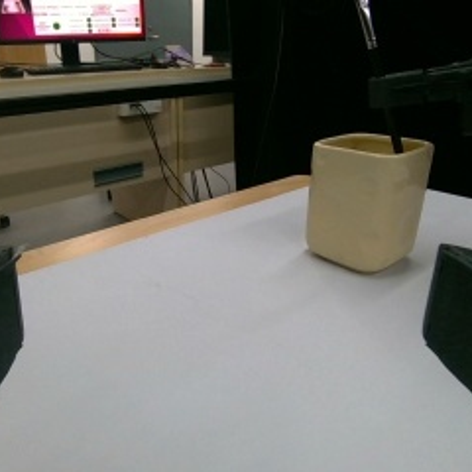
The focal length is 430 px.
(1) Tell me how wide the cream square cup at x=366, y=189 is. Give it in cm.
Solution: 9.7cm
